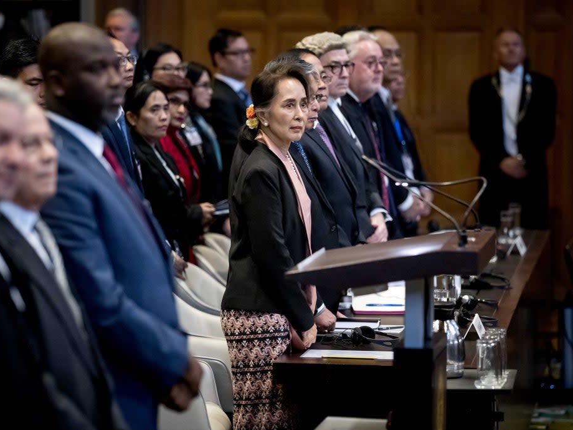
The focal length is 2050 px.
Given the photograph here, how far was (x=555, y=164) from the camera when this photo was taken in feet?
53.7

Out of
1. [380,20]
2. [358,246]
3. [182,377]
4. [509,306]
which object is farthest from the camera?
[380,20]

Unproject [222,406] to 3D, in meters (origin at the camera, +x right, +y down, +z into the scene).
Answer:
(-0.23, 0.69, 7.42)

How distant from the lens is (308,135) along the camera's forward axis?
7.86m

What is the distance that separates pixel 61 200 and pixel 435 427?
1239 mm

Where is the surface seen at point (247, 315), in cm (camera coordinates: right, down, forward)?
(-12, 31, 631)

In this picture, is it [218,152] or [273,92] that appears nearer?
[273,92]

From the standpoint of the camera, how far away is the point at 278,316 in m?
6.34

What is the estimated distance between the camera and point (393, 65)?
13.2 meters

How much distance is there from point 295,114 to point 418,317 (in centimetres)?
193

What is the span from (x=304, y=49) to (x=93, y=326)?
14.1 feet

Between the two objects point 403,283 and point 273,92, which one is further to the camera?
point 403,283

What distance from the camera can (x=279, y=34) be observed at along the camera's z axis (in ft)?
54.3

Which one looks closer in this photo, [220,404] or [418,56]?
[220,404]

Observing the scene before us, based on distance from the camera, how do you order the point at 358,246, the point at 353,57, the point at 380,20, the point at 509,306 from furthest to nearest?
the point at 380,20 → the point at 353,57 → the point at 509,306 → the point at 358,246

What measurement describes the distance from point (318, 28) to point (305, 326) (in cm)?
1030

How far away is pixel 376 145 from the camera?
34.0 feet

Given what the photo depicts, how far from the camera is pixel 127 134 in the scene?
7151mm

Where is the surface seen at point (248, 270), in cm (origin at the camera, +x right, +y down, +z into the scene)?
(-12, 17, 633)

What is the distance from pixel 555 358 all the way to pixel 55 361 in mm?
9701

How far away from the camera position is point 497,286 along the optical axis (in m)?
8.96

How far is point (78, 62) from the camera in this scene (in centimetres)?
409

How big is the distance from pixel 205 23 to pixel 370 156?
6619 mm
